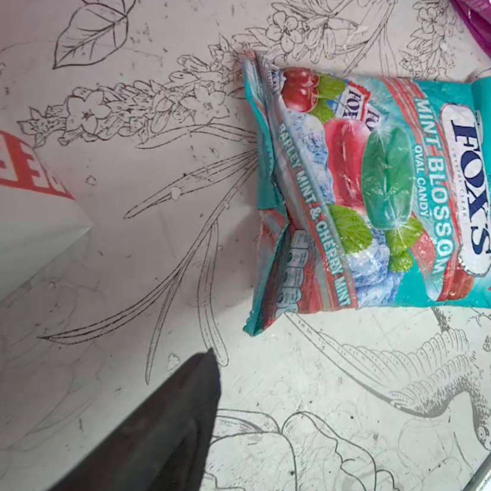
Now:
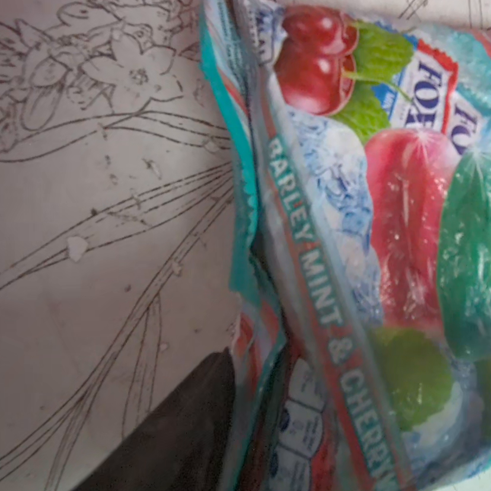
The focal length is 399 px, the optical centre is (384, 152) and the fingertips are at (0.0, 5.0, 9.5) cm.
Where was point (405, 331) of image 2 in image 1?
[347, 208]
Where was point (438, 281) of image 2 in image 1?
[362, 188]
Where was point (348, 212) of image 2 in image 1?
[317, 153]
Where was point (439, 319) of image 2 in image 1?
[364, 205]
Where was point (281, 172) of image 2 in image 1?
[285, 139]
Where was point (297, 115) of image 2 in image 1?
[292, 112]
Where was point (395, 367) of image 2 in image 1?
[342, 224]
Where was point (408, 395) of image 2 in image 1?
[349, 238]
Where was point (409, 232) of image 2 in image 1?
[346, 164]
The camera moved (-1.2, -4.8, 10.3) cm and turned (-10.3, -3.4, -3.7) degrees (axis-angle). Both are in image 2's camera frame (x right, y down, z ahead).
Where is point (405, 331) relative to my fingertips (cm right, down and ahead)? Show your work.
Match in image 1: (347, 208)
Lens distortion: small
Without the rotation = (347, 208) rotated by (10.3, 3.4, 3.7) degrees = (370, 134)
Disparity in y = 134 - 331 = -197 px
Pixels from centre = 134 - 152 = -18 px
Depth = (focal length × move down - pixels from centre × move ahead) / disparity = (399 × (-4.8) - (-18) × 10.3) / (-197) = (-1915.2 - (-185.4)) / (-197) = -1729.8 / (-197) = 8.8 cm
Right of the camera ≈ 0.5 cm
Down from the camera ≈ 3.7 cm
Offset = (right, down, depth) - fingertips = (0.5, 3.7, 8.8) - (0.0, 5.0, 9.5) = (0.5, -1.3, -0.7) cm
Between the fingers? maybe
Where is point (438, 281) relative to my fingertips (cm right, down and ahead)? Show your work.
Match in image 1: (362, 188)
Lens distortion: small
Without the rotation = (362, 188) rotated by (10.3, 3.4, 3.7) degrees = (386, 115)
Disparity in y = 115 - 281 = -166 px
Pixels from centre = 115 - 152 = -37 px
Depth = (focal length × move down - pixels from centre × move ahead) / disparity = (399 × (-4.8) - (-37) × 10.3) / (-166) = (-1915.2 - (-381.1)) / (-166) = -1534.1 / (-166) = 9.2 cm
Right of the camera ≈ 1.3 cm
Down from the camera ≈ 2.8 cm
Offset = (right, down, depth) - fingertips = (1.3, 2.8, 9.2) - (0.0, 5.0, 9.5) = (1.3, -2.2, -0.3) cm
Between the fingers? no
